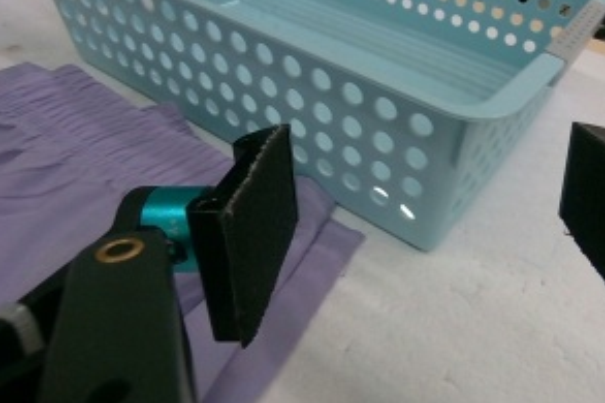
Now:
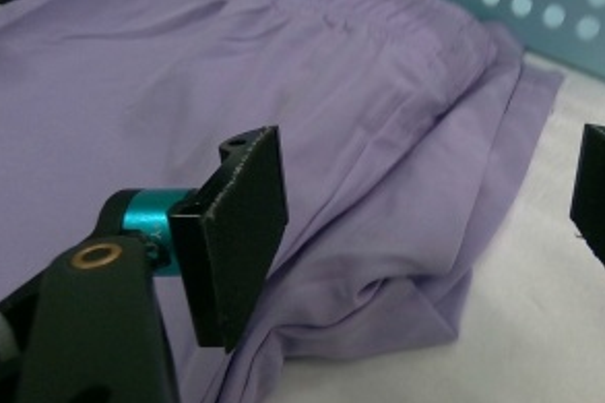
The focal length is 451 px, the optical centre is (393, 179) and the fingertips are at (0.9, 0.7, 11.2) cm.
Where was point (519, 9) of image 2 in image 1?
[323, 170]
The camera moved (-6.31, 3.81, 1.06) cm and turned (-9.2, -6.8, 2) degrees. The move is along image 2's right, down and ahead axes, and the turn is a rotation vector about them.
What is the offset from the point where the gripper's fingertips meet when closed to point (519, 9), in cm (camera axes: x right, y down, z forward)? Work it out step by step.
Match in image 1: (323, 170)
Lens distortion: small
With the camera's turn undone = (323, 170) rotated by (9.2, 6.8, -2) degrees = (375, 99)
Parallax in x = 375 - 519 = -144 px
Pixels from centre = 375 - 393 = -18 px
Depth = (focal length · move right - pixels from centre · move ahead) / parallax = (451 · (-6.31) - (-18) · 1.06) / (-144) = (-2845.81 - (-19.08)) / (-144) = -2826.73 / (-144) = 19.6 cm
Right of the camera = (x - centre x) · depth / focal length = (519 - 393) · 19.6 / 451 = 5.5 cm
Down from the camera = (y - centre y) · depth / focal length = (9 - 179) · 19.6 / 451 = -7.4 cm
From the fingertips = (right, down, depth) - fingertips = (5.5, -7.4, 19.6) - (0.9, 0.7, 11.2) = (4.6, -8.1, 8.4) cm
Would closing now pinch that exact spot? no
